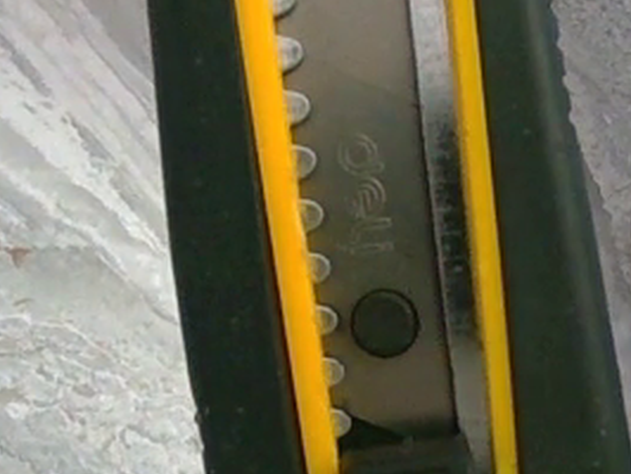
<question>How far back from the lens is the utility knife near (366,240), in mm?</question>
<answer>81 millimetres.</answer>
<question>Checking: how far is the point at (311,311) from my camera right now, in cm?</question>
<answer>7.5 centimetres.</answer>
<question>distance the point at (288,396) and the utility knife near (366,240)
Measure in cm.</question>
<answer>1.6 centimetres.</answer>
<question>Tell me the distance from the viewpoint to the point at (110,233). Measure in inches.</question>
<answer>9.5 inches.</answer>
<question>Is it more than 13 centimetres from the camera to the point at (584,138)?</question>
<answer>Yes.</answer>
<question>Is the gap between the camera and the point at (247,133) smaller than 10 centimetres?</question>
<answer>Yes.</answer>
